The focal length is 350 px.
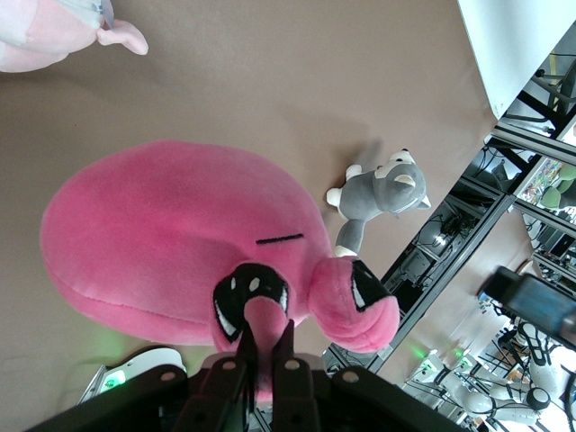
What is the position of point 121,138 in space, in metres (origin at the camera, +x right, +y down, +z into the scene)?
(-0.226, -0.110, 0.465)

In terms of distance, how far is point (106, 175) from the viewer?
0.632ft

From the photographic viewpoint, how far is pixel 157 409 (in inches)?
4.14

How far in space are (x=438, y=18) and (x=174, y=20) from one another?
0.544m

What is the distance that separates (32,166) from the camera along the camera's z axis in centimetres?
42.2

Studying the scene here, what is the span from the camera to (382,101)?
0.725 meters

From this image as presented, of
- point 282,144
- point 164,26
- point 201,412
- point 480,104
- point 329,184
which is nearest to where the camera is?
point 201,412

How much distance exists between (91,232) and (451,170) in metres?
1.062

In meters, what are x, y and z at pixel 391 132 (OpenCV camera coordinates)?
(0.231, -0.199, 0.795)

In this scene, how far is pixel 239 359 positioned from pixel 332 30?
583 millimetres

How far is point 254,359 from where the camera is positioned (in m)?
0.129

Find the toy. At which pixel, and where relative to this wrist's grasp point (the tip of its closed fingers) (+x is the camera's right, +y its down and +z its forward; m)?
(171,234), offset (-0.054, -0.054, 0.023)

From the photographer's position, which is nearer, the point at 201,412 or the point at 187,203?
the point at 201,412

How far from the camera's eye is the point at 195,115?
1.669ft

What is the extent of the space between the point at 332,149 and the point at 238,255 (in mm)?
560

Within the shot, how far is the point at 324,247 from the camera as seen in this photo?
0.205m

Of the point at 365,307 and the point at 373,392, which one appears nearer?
the point at 373,392

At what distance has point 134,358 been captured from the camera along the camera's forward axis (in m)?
0.668
